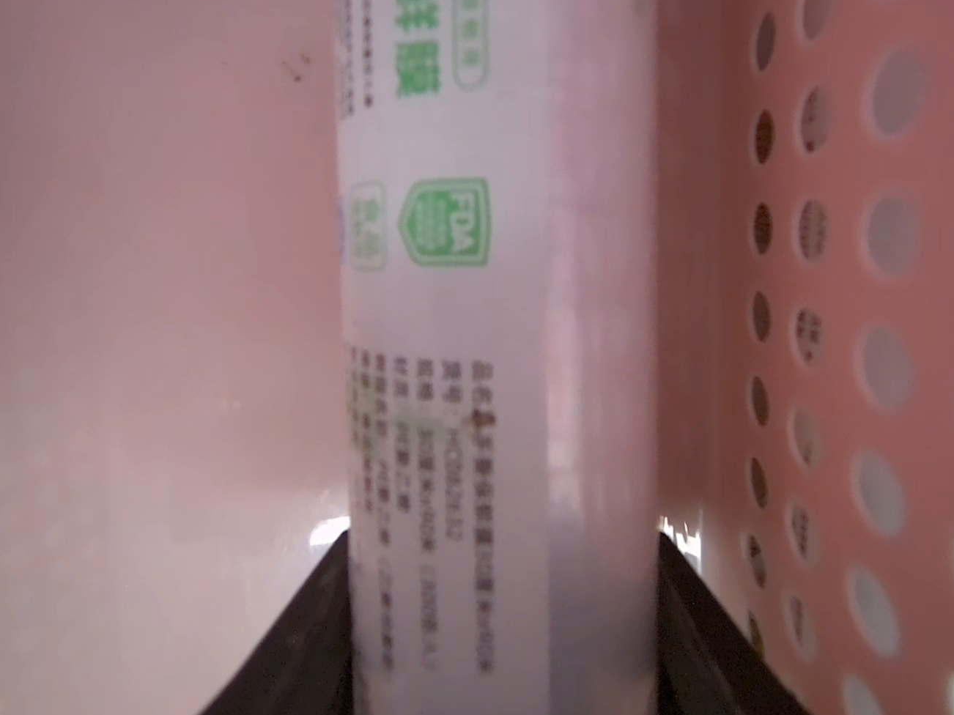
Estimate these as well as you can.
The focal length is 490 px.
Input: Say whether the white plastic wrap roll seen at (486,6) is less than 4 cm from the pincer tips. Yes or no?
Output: No
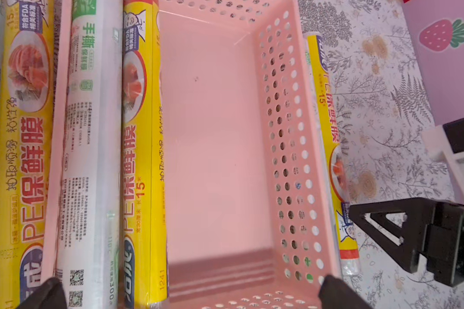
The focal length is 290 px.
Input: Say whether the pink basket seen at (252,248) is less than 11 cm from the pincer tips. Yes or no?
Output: No
